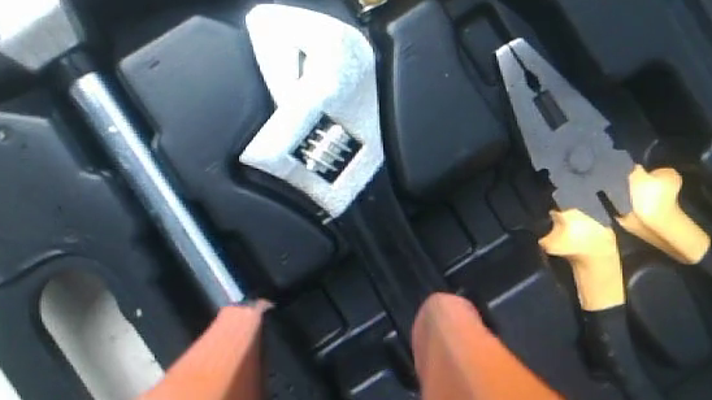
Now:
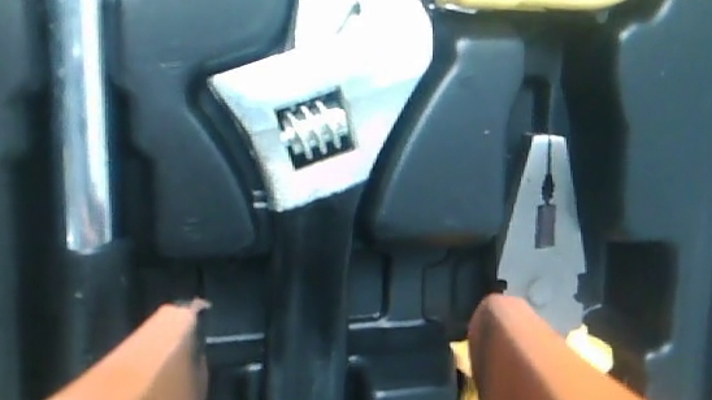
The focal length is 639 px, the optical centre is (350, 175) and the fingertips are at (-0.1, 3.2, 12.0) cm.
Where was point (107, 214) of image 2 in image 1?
[229, 282]
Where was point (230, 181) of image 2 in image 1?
[293, 216]
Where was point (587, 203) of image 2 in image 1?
[574, 72]
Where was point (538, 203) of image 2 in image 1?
[532, 96]
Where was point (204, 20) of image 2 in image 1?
[214, 126]
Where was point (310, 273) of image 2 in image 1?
[384, 248]
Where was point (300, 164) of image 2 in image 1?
[333, 177]
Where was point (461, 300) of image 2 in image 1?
[531, 202]
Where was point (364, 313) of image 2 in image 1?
[460, 253]
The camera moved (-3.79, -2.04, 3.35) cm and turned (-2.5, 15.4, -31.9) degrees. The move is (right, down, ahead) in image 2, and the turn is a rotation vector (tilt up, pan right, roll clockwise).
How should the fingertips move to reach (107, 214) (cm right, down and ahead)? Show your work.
Same point in image 1: (229, 282)
Lens distortion: small
With the camera's turn undone = (229, 282) rotated by (2.5, -15.4, 31.9) degrees = (11, 127)
Shift in x = 11 - 107 = -96 px
Pixels from centre = 11 - 350 = -339 px
Depth = (focal length * move right - pixels from centre * move ahead) / shift = (639 * (-3.79) - (-339) * 3.35) / (-96) = (-2421.81 - (-1135.65)) / (-96) = -1286.16 / (-96) = 13.4 cm
Right of the camera = (x - centre x) * depth / focal length = (107 - 350) * 13.4 / 639 = -5.1 cm
Down from the camera = (y - centre y) * depth / focal length = (214 - 175) * 13.4 / 639 = 0.8 cm
Offset = (right, down, depth) - fingertips = (-5.1, 0.8, 13.4) - (-0.1, 3.2, 12.0) = (-5.0, -2.4, 1.4) cm
Between the fingers? no
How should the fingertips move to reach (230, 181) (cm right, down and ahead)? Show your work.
Same point in image 1: (293, 216)
Lens distortion: small
With the camera's turn undone = (293, 216) rotated by (2.5, -15.4, 31.9) degrees = (114, 104)
Shift in x = 114 - 230 = -116 px
Pixels from centre = 114 - 350 = -236 px
Depth = (focal length * move right - pixels from centre * move ahead) / shift = (639 * (-3.79) - (-236) * 3.35) / (-116) = (-2421.81 - (-790.6)) / (-116) = -1631.21 / (-116) = 14.1 cm
Right of the camera = (x - centre x) * depth / focal length = (230 - 350) * 14.1 / 639 = -2.6 cm
Down from the camera = (y - centre y) * depth / focal length = (181 - 175) * 14.1 / 639 = 0.1 cm
Offset = (right, down, depth) - fingertips = (-2.6, 0.1, 14.1) - (-0.1, 3.2, 12.0) = (-2.5, -3.1, 2.1) cm
Between the fingers? no
